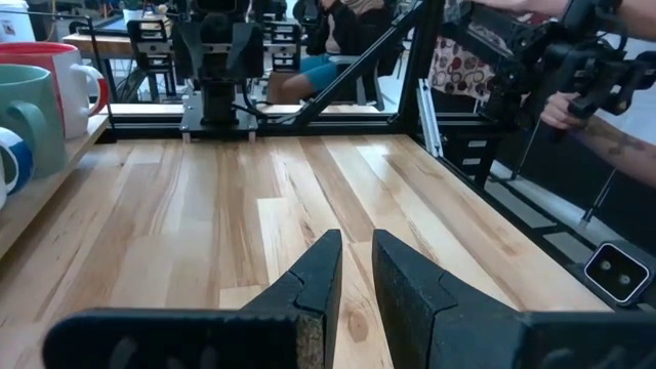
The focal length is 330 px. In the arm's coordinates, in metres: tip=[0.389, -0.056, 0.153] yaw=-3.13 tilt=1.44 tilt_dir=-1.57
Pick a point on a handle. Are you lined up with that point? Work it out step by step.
Handle: pixel (89, 71)
Where the gripper would land if it went straight down: below the picture
Error right in the picture ≈ -0.304 m
Error up in the picture ≈ 0.329 m
Picture right, in the arm's axes = (cos(yaw), sin(yaw)) = (cos(-3.13), sin(-3.13)) = (-1.000, -0.012)
Picture up, in the arm's axes = (-sin(yaw), cos(yaw)) = (0.012, -1.000)
Move = error right * picture right + error up * picture up = -0.304 * (-1.000, -0.012) + 0.329 * (0.012, -1.000) = (0.308, -0.325) m
Target = tip + move = (0.389, -0.056) + (0.308, -0.325) = (0.697, -0.381) m
Length of the move = sqrt(0.308^2 + (-0.325)^2) = 0.448 m
Lined up (within 0.02 m)? 0.448 >= 0.02, so no
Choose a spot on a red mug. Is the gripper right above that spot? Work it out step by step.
Red mug: pixel (55, 56)
Where the gripper would land if it went straight down: below the picture
Error right in the picture ≈ -0.321 m
Error up in the picture ≈ 0.305 m
Picture right, in the arm's axes = (cos(yaw), sin(yaw)) = (cos(-3.13), sin(-3.13)) = (-1.000, -0.012)
Picture up, in the arm's axes = (-sin(yaw), cos(yaw)) = (0.012, -1.000)
Move = error right * picture right + error up * picture up = -0.321 * (-1.000, -0.012) + 0.305 * (0.012, -1.000) = (0.325, -0.301) m
Target = tip + move = (0.389, -0.056) + (0.325, -0.301) = (0.714, -0.357) m
Length of the move = sqrt(0.325^2 + (-0.301)^2) = 0.443 m
Lined up (within 0.02 m)? 0.443 >= 0.02, so no
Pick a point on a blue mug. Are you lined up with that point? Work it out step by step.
Blue mug: pixel (16, 160)
Where the gripper would land if it went straight down: below the picture
Error right in the picture ≈ -0.246 m
Error up in the picture ≈ 0.142 m
Picture right, in the arm's axes = (cos(yaw), sin(yaw)) = (cos(-3.13), sin(-3.13)) = (-1.000, -0.012)
Picture up, in the arm's axes = (-sin(yaw), cos(yaw)) = (0.012, -1.000)
Move = error right * picture right + error up * picture up = -0.246 * (-1.000, -0.012) + 0.142 * (0.012, -1.000) = (0.248, -0.139) m
Target = tip + move = (0.389, -0.056) + (0.248, -0.139) = (0.637, -0.195) m
Length of the move = sqrt(0.248^2 + (-0.139)^2) = 0.284 m
Lined up (within 0.02 m)? 0.284 >= 0.02, so no
